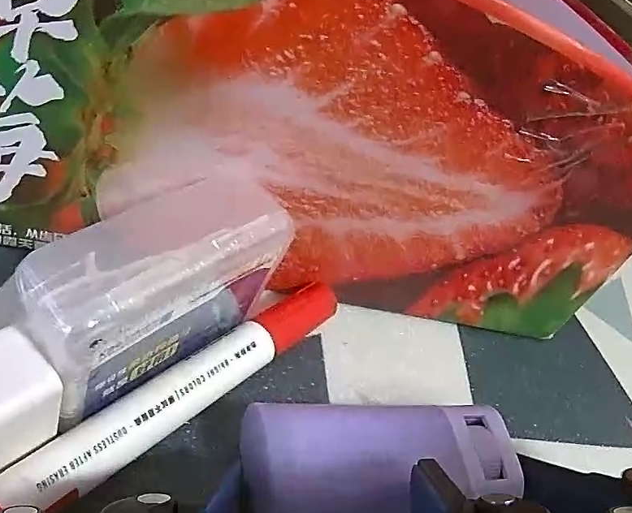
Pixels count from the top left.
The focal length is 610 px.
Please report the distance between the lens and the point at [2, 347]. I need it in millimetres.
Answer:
124
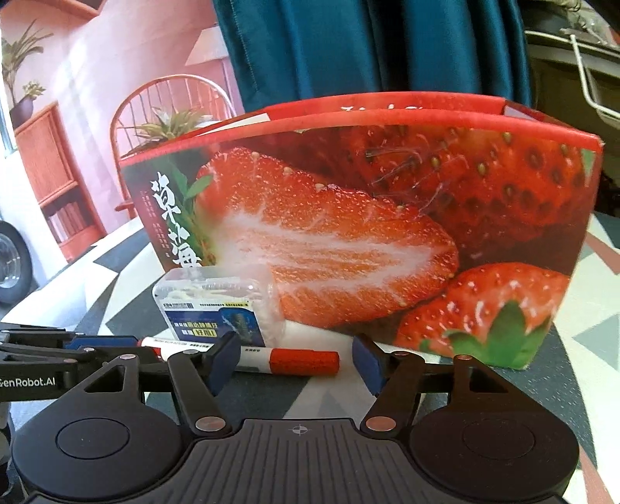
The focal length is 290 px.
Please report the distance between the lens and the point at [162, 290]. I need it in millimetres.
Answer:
167
